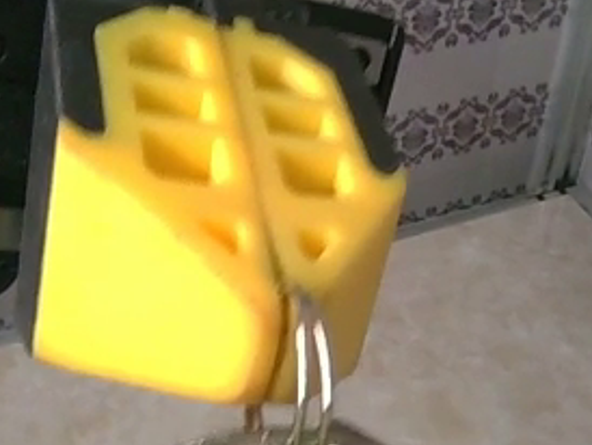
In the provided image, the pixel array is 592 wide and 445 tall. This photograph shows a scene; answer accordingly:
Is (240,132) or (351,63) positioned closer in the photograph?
(240,132)

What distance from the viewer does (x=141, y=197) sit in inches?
4.15

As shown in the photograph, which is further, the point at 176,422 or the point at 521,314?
the point at 521,314

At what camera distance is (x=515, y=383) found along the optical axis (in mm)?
724

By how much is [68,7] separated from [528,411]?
64.1cm

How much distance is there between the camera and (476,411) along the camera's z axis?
702mm

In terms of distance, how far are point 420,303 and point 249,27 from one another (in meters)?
0.675

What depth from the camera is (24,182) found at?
0.173 meters

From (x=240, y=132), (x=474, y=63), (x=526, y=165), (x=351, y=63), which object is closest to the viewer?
(x=240, y=132)

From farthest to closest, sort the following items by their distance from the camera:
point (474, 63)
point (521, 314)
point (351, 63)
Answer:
1. point (474, 63)
2. point (521, 314)
3. point (351, 63)

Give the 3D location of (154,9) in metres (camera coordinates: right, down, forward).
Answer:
(-0.023, -0.035, 0.144)

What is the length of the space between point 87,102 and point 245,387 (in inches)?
1.73

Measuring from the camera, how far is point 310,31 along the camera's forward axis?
0.155 meters

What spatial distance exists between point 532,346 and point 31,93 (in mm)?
667

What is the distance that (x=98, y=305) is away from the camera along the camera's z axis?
0.366ft

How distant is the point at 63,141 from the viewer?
109 millimetres

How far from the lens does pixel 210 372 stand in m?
0.106

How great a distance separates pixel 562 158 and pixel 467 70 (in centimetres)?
17.9

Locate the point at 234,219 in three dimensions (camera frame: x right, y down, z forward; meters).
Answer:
(-0.008, 0.000, 0.108)

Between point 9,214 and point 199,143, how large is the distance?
71mm

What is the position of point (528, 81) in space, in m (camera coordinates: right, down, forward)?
(0.248, -0.150, 0.911)

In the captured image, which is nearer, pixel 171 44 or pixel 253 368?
pixel 253 368

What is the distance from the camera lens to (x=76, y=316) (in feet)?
0.374
